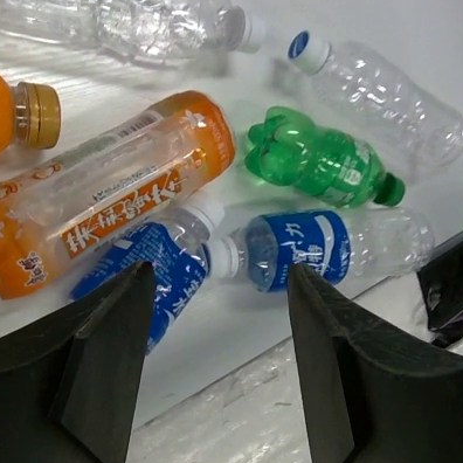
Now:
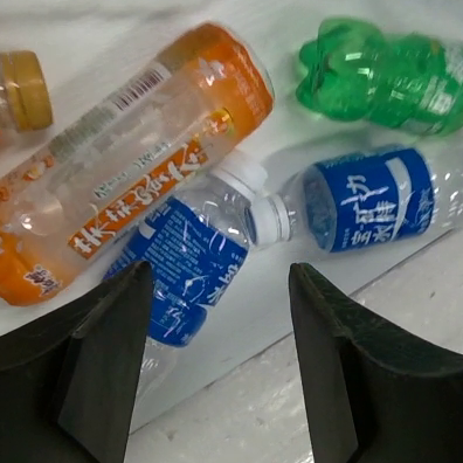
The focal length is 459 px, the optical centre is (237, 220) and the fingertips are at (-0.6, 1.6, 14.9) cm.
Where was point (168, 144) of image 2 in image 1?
[157, 168]
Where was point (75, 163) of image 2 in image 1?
[79, 170]
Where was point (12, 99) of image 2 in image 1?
[32, 117]
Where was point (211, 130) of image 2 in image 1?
[189, 164]
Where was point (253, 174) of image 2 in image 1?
[214, 211]
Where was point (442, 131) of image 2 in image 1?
[352, 202]
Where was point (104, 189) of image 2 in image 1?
[101, 195]
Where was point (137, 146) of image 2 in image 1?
[131, 166]
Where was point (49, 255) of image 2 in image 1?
[44, 244]
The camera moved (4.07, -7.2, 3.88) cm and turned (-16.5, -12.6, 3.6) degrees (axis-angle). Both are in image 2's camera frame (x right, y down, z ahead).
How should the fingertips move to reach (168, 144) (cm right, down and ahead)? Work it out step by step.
Match in image 1: (157, 168)
Lens distortion: small
With the camera's turn undone = (157, 168) rotated by (16.5, 12.6, -3.6) degrees = (250, 29)
Disparity in y = 29 − 144 = -115 px
Pixels from centre = 29 − 220 = -191 px
Depth = (focal length × move down − pixels from centre × move ahead) ÷ disparity = (459 × (-7.2) − (-191) × 3.88) ÷ (-115) = (-3304.8 − (-741.08)) ÷ (-115) = -2563.72 ÷ (-115) = 22.3 cm
Right of the camera = (x − centre x) × depth ÷ focal length = (168 − 237) × 22.3 ÷ 459 = -3.4 cm
Down from the camera = (y − centre y) × depth ÷ focal length = (144 − 220) × 22.3 ÷ 459 = -3.7 cm
Offset = (right, down, depth) − fingertips = (-3.4, -3.7, 22.3) − (-0.6, 1.6, 14.9) = (-2.8, -5.3, 7.4) cm
Between the fingers? no
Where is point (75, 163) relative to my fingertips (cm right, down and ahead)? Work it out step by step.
Match in image 1: (79, 170)
Lens distortion: small
With the camera's turn undone = (79, 170) rotated by (16.5, 12.6, -3.6) degrees = (172, 41)
Disparity in y = 41 − 163 = -122 px
Pixels from centre = 41 − 220 = -179 px
Depth = (focal length × move down − pixels from centre × move ahead) ÷ disparity = (459 × (-7.2) − (-179) × 3.88) ÷ (-122) = (-3304.8 − (-694.52)) ÷ (-122) = -2610.28 ÷ (-122) = 21.4 cm
Right of the camera = (x − centre x) × depth ÷ focal length = (75 − 237) × 21.4 ÷ 459 = -7.6 cm
Down from the camera = (y − centre y) × depth ÷ focal length = (163 − 220) × 21.4 ÷ 459 = -2.7 cm
Offset = (right, down, depth) − fingertips = (-7.6, -2.7, 21.4) − (-0.6, 1.6, 14.9) = (-7.0, -4.3, 6.5) cm
Between the fingers? no
